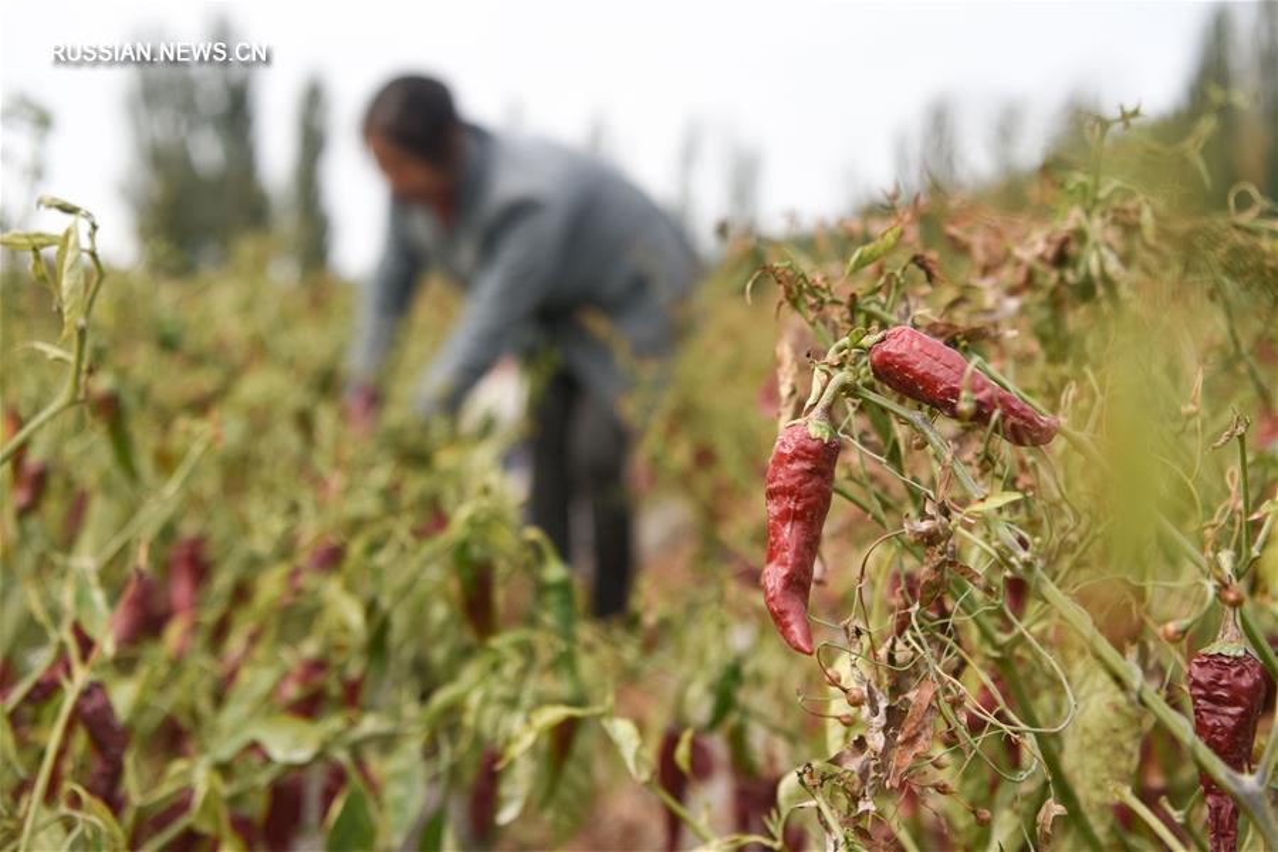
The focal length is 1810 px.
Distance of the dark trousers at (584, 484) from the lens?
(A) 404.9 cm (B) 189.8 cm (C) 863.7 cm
(A) 404.9 cm
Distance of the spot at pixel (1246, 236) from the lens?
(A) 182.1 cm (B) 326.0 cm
(A) 182.1 cm
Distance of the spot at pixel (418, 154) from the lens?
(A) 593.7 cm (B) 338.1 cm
(B) 338.1 cm
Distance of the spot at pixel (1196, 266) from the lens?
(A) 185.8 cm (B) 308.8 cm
(A) 185.8 cm
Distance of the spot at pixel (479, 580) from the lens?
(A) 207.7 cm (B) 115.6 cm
(A) 207.7 cm
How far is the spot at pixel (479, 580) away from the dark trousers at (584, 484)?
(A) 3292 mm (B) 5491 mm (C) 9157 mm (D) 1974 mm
(D) 1974 mm
